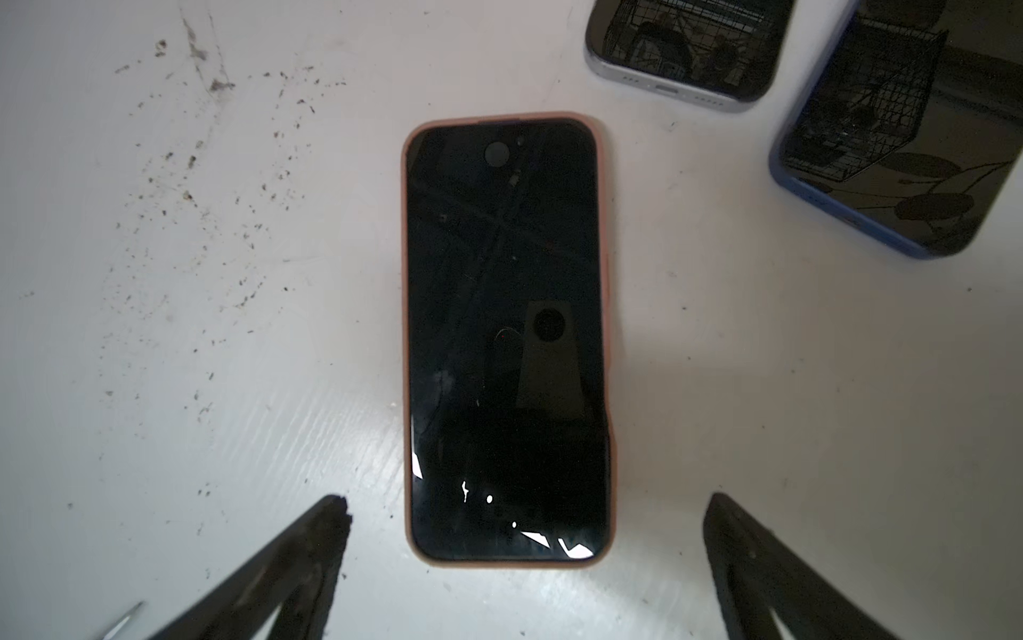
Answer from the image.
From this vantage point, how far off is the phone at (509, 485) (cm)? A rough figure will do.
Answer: 13 cm
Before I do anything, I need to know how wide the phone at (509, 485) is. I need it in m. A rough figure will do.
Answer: 0.07 m
